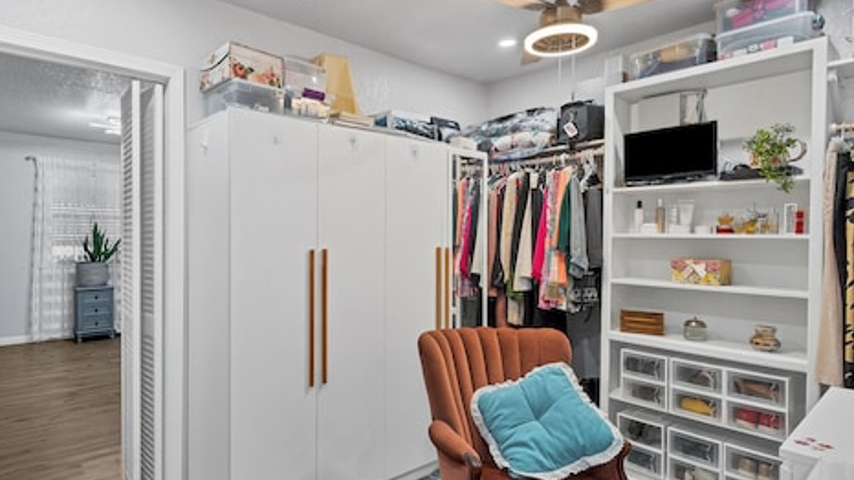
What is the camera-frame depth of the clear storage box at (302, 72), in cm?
264.8
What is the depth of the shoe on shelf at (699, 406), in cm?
259.8
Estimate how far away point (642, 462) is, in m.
2.775
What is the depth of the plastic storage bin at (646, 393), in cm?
281.2
